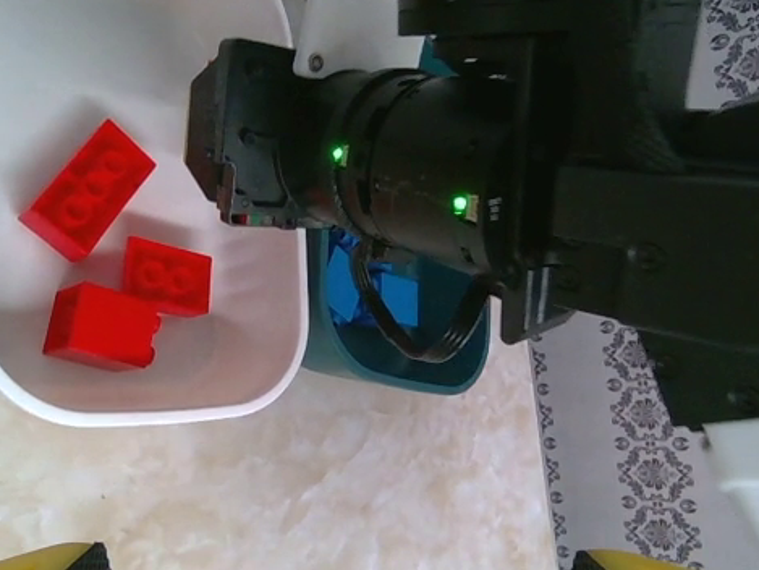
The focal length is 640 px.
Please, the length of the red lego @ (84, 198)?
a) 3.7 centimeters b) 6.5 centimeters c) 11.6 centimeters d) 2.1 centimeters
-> b)
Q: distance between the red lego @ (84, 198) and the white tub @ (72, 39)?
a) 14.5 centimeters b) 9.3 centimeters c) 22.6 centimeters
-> b)
